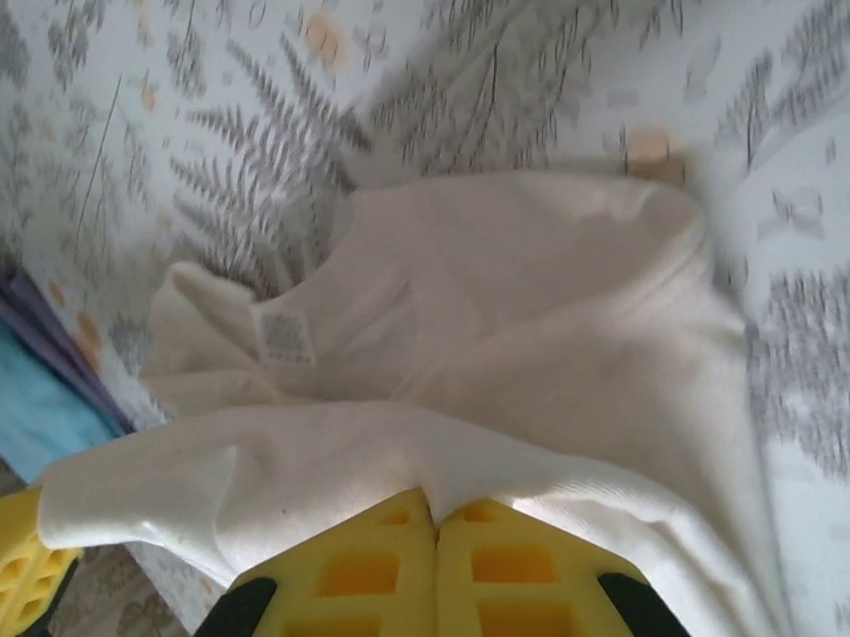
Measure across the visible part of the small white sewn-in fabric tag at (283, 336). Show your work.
Physical size ≈ 2.4 cm
Opposite edges: (278, 308), (288, 363)
Size in pixels = sqrt((288 - 278)^2 + (363 - 308)^2) = 56 px
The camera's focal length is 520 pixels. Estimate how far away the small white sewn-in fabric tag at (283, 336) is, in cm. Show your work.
Depth = focal length * physical size / size in pixels = 520 * 2.4 / 56 = 22.3 cm
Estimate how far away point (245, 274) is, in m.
0.241
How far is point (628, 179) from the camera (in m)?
0.131
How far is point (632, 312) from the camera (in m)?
0.134
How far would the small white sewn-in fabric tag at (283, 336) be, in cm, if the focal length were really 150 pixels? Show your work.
Depth = focal length * physical size / size in pixels = 150 * 2.4 / 56 = 6.4 cm
